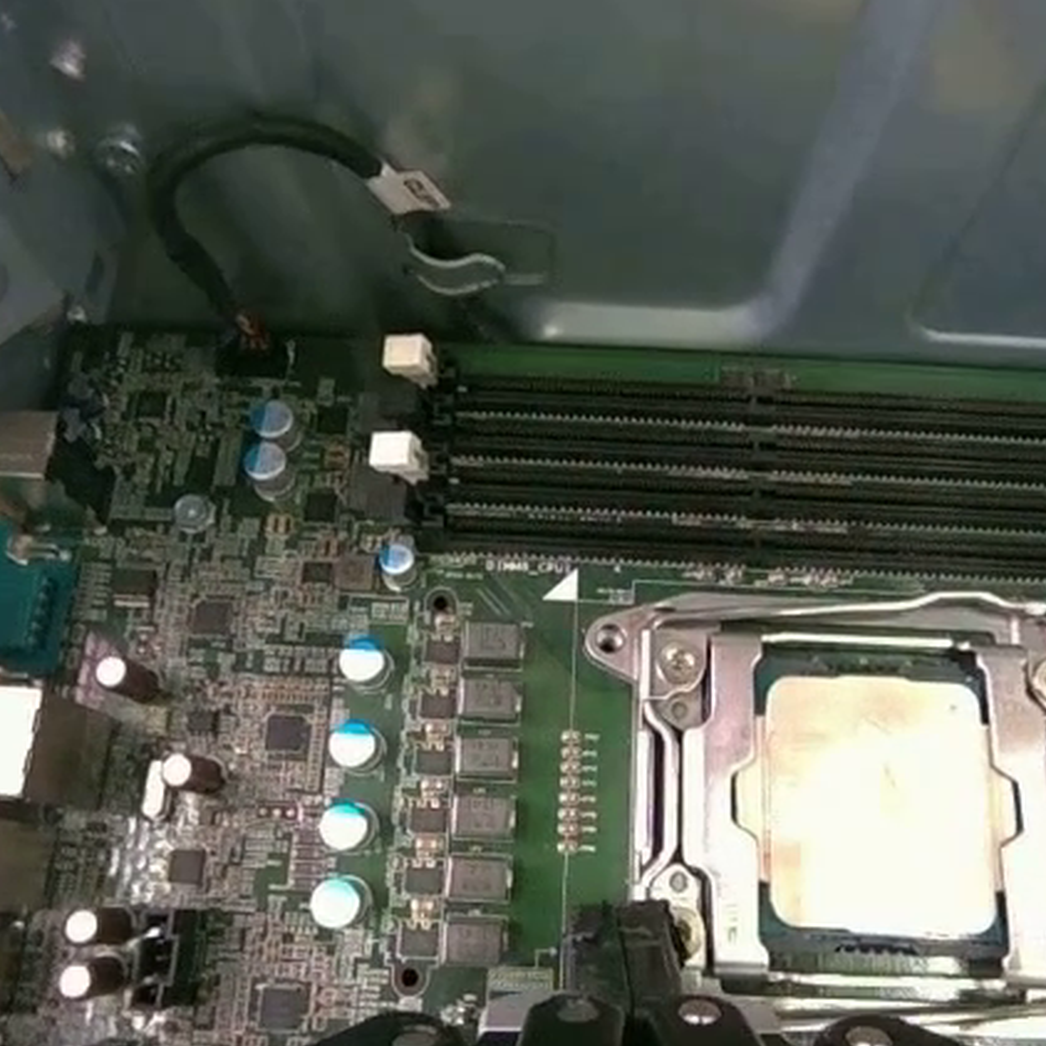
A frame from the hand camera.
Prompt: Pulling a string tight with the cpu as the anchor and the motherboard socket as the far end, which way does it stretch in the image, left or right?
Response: Left.

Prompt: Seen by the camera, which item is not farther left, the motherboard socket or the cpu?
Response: The cpu.

